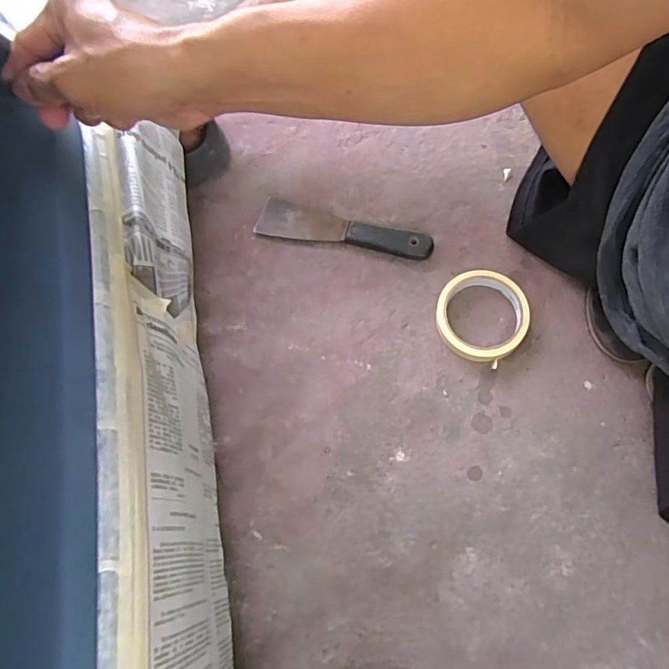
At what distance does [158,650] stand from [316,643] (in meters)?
0.187

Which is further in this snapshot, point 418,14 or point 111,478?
point 111,478

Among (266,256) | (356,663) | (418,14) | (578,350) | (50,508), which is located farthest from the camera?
(266,256)

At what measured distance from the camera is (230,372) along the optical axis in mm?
522

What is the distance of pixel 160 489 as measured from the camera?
328 mm

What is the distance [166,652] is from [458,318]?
351 millimetres

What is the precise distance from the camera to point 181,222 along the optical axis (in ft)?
1.577

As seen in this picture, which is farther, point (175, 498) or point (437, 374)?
point (437, 374)

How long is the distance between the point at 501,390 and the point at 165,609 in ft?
1.058

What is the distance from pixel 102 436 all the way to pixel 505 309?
14.80 inches

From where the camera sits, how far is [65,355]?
0.313m

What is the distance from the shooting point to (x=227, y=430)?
505 millimetres

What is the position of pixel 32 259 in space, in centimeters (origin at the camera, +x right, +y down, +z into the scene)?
(-17.8, -4.7, 32.5)

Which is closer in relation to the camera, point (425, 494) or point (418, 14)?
point (418, 14)

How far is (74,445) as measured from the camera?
29.8cm

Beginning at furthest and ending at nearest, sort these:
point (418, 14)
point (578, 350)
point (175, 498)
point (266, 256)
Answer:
1. point (266, 256)
2. point (578, 350)
3. point (175, 498)
4. point (418, 14)

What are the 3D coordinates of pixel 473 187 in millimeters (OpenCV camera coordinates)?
(166, -176, 561)

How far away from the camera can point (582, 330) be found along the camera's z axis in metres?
0.486

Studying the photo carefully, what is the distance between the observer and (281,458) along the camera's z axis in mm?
489

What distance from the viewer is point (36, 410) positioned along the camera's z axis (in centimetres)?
30.0

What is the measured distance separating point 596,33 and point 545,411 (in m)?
0.335

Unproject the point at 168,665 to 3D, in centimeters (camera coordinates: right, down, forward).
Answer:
(-8.4, 17.2, 29.6)

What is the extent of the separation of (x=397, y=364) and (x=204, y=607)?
252 millimetres
